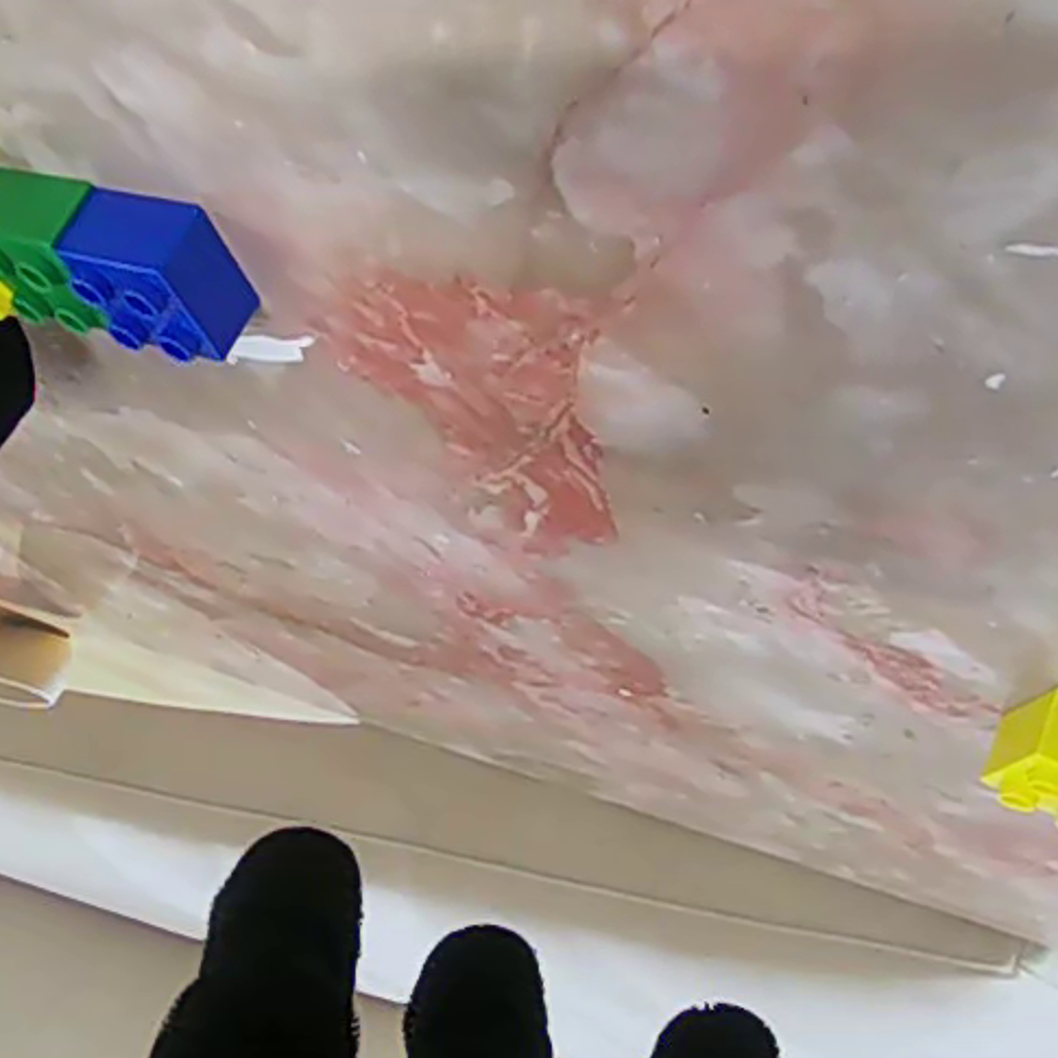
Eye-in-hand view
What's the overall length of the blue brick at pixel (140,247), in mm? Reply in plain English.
The longest side of the blue brick at pixel (140,247) is approximately 45 millimetres.

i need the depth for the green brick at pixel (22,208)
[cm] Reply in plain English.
Along the camera's viewing axis, the green brick at pixel (22,208) is 27 centimetres out.

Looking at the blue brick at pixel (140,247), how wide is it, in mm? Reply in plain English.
The breadth of the blue brick at pixel (140,247) is about 31 millimetres.

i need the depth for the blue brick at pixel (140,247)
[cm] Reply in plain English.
Looking through the camera, the blue brick at pixel (140,247) is about 26 centimetres away.

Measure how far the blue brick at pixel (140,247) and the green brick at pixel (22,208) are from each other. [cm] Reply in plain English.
The straight-line distance between the blue brick at pixel (140,247) and the green brick at pixel (22,208) is 4 centimetres.

